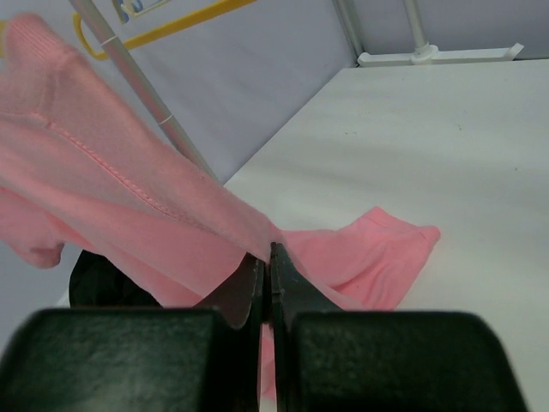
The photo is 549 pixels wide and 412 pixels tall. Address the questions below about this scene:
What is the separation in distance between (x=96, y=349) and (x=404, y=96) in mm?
718

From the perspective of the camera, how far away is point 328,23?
0.816 metres

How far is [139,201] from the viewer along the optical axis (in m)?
0.147

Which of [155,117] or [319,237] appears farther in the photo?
[319,237]

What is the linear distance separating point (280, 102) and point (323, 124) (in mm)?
135

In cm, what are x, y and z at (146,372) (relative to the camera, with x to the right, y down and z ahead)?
(-1.2, 1.5, 3.0)

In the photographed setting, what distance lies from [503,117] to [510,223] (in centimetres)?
20.2

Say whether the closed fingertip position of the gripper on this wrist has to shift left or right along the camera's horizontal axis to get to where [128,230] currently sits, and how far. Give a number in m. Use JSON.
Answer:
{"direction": "left", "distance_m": 0.067}

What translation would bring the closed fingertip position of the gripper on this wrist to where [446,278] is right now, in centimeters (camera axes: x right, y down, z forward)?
(19.6, 5.9, 22.8)

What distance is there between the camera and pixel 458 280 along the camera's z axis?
36.9 centimetres

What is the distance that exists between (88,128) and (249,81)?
0.657 meters

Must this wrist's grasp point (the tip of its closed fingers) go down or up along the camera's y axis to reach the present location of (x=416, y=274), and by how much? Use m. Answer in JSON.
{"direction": "down", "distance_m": 0.058}

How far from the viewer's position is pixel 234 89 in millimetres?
725

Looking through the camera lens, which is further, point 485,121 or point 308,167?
point 308,167

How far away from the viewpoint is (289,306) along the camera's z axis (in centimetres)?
7.8

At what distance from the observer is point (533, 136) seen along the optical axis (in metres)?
0.446

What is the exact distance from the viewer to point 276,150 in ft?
2.490

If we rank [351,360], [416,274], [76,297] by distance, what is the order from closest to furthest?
[351,360]
[416,274]
[76,297]

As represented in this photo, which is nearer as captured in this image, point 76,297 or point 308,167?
point 76,297

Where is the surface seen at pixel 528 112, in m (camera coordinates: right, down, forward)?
(0.365, -0.140, 0.477)

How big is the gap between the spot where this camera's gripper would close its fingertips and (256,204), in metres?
0.509

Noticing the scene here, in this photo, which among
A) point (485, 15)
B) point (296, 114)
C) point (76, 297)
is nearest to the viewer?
point (76, 297)

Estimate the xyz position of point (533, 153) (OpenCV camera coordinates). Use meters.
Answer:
(0.334, -0.072, 0.428)

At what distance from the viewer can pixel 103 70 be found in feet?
1.893

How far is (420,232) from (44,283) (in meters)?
0.655

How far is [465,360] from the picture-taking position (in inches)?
1.23

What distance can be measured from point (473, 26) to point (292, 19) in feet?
1.227
